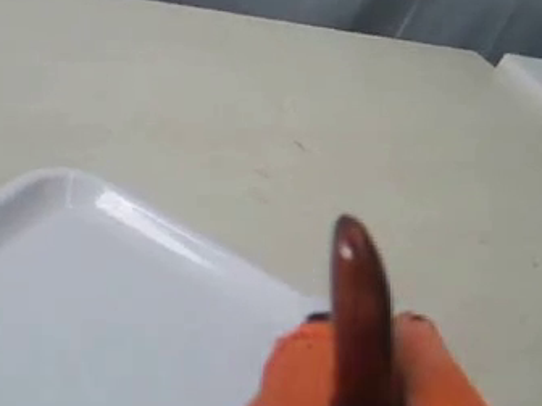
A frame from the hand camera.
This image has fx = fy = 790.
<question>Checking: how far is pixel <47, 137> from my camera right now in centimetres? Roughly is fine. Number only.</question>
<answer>41</answer>
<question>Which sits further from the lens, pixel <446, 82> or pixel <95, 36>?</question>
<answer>pixel <446, 82></answer>
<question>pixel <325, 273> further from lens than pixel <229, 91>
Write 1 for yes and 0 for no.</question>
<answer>0</answer>
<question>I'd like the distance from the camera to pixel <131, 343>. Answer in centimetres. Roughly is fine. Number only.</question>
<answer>33</answer>
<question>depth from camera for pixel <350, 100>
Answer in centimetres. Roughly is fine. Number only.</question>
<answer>62</answer>
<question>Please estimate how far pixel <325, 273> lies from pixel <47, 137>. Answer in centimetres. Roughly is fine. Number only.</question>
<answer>16</answer>
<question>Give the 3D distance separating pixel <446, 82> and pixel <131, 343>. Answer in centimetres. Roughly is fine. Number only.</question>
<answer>51</answer>
